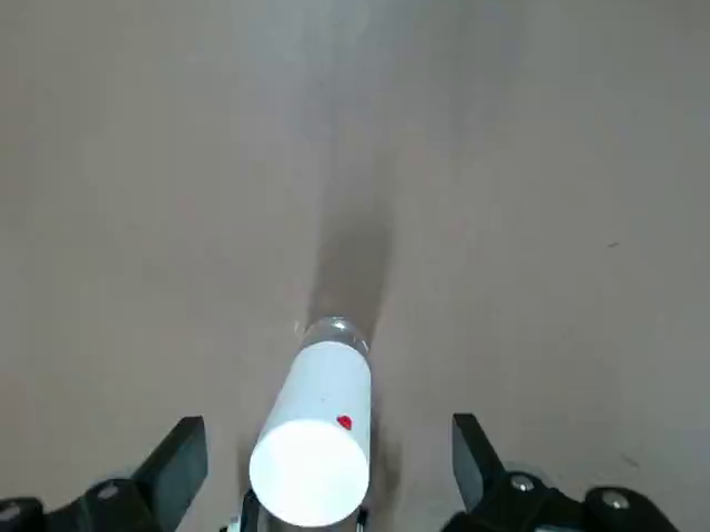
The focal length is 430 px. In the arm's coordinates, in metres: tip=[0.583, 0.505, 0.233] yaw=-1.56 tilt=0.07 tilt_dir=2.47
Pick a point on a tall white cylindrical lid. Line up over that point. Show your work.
Tall white cylindrical lid: pixel (308, 466)
Where the gripper would land: (359, 286)
Offset right in the picture ≈ -0.017 m
Offset up in the picture ≈ -0.050 m
Picture right, in the arm's axes = (cos(yaw), sin(yaw)) = (cos(-1.56), sin(-1.56)) = (0.011, -1.000)
Picture up, in the arm's axes = (-sin(yaw), cos(yaw)) = (1.000, 0.011)
Move = offset right · picture right + offset up · picture up = -0.017 · (0.011, -1.000) + (-0.050) · (1.000, 0.011) = (-0.050, 0.016) m
Target = tip + move = (0.583, 0.505) + (-0.050, 0.016) = (0.533, 0.521) m
Length of the move = √((-0.050)² + 0.016²) = 0.052 m
Already lined up (within 0.02 m)? 0.052 ≥ 0.02, so no
